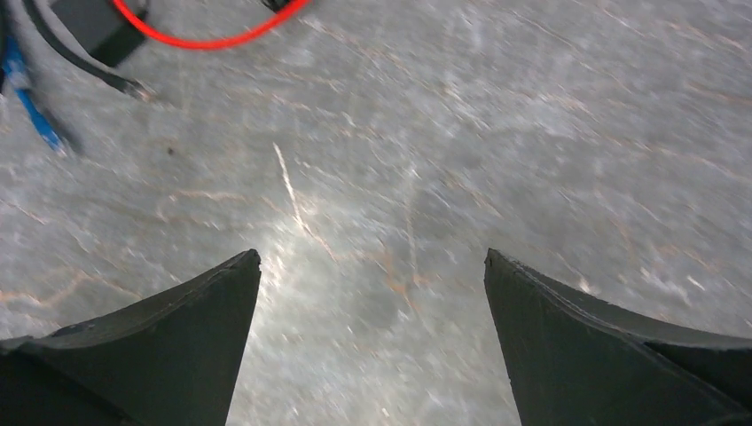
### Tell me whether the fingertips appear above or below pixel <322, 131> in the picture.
Below.

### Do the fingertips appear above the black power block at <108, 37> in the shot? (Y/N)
N.

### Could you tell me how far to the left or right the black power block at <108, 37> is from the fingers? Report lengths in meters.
Left 0.184 m.

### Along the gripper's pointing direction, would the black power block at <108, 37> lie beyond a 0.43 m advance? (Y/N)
N.

